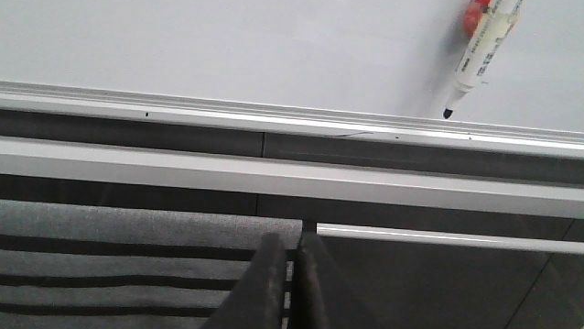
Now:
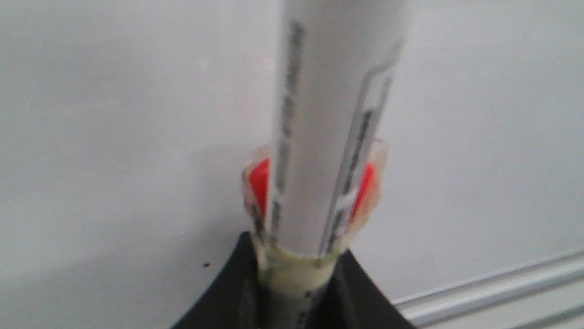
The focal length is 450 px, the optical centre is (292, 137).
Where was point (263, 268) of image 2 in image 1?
on the gripper
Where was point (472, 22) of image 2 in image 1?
out of view
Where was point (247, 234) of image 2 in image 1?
on the gripper
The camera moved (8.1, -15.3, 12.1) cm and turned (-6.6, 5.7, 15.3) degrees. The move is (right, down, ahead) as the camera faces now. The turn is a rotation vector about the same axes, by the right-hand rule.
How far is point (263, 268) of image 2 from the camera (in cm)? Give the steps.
Match in image 1: it moves with the camera, so can't triangulate
Depth by eye ≈ 9.0 cm
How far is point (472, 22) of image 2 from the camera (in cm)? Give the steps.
Match in image 1: out of view, so can't triangulate
Depth by eye ≈ 11.3 cm
